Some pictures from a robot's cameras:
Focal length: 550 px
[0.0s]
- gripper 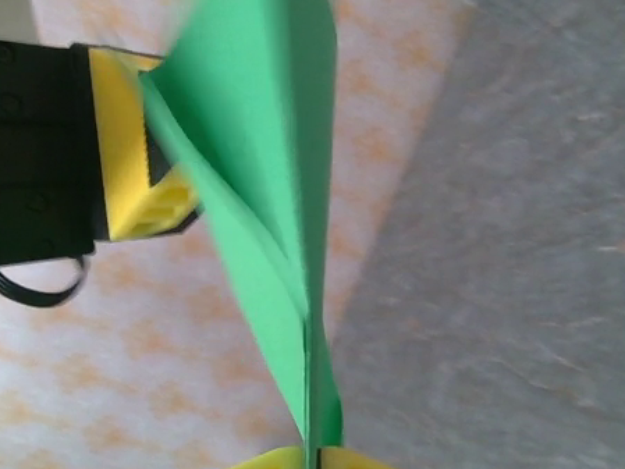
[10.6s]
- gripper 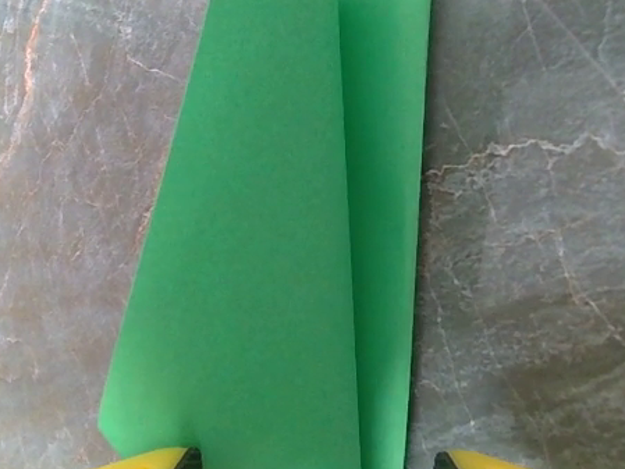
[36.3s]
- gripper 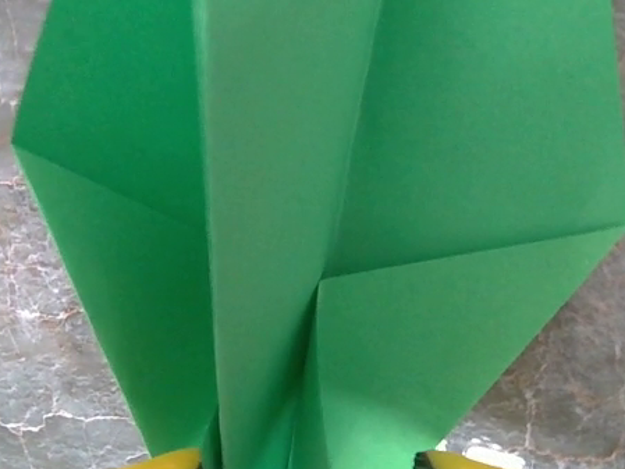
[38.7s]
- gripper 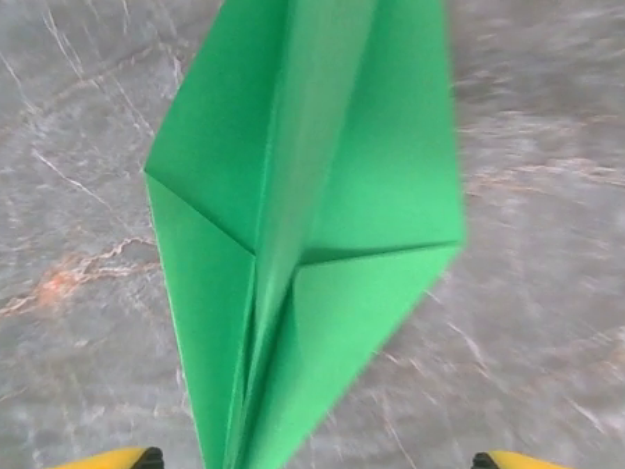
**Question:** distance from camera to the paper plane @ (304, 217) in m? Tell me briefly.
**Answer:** 0.174 m.

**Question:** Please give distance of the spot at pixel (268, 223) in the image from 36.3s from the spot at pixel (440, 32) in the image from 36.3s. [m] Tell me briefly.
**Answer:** Close to 0.040 m.

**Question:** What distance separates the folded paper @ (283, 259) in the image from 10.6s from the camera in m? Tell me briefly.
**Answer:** It's 0.083 m away.

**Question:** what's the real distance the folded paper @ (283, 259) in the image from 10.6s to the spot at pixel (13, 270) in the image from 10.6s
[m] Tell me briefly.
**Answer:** Looks like 0.241 m.

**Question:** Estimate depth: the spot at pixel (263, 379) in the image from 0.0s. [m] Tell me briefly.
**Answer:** I'd say 0.753 m.

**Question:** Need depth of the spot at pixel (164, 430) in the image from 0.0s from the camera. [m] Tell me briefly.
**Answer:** Its depth is about 0.729 m.

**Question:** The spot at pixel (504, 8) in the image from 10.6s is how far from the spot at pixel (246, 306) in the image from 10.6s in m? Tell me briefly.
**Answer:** roughly 0.066 m

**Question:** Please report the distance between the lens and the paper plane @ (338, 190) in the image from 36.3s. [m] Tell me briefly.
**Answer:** Looks like 0.086 m.

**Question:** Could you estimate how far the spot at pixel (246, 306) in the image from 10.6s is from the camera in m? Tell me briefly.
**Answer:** It's about 0.084 m away.

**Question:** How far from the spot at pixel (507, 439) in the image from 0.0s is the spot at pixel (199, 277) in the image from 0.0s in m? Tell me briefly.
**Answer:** I'd say 0.456 m.

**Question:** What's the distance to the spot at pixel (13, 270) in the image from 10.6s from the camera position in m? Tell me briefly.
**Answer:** Estimated at 0.274 m.

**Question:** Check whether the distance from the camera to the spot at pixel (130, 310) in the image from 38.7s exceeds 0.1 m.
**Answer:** Yes.

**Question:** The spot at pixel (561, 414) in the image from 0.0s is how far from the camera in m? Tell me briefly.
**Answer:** The camera is 0.337 m from the spot at pixel (561, 414) in the image from 0.0s.

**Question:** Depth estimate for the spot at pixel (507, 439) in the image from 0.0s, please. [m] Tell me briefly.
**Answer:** The spot at pixel (507, 439) in the image from 0.0s sits about 0.368 m away.

